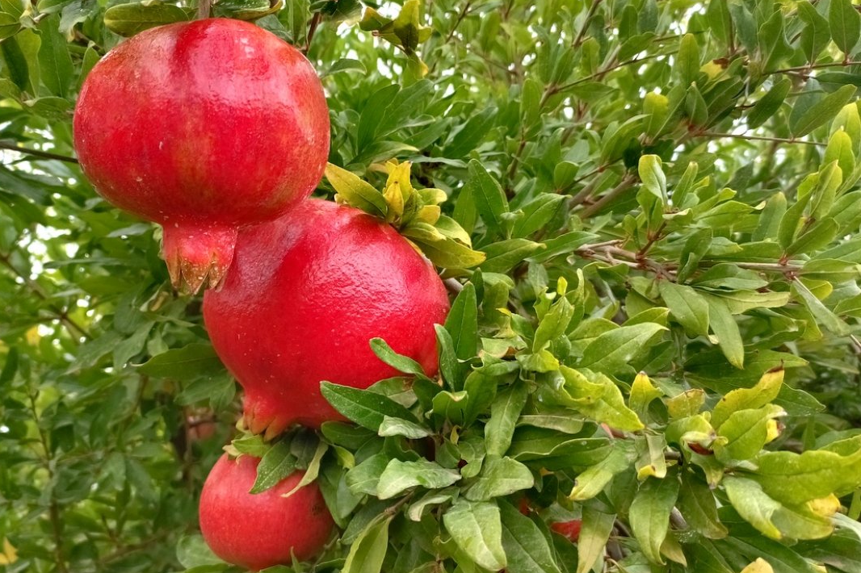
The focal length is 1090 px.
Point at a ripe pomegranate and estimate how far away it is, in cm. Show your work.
Pixel: (203, 135)
Opposite edges: (107, 198), (309, 64)
Apparent size = √((309 − 107)² + (198 − 64)²) = 242 px
Physical size ≈ 8.3 cm
Depth = focal length × physical size ÷ apparent size = 1090 × 8.3 ÷ 242 = 37.4 cm
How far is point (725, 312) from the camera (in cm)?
45.8
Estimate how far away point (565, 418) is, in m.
0.393
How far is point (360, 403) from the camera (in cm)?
40.3
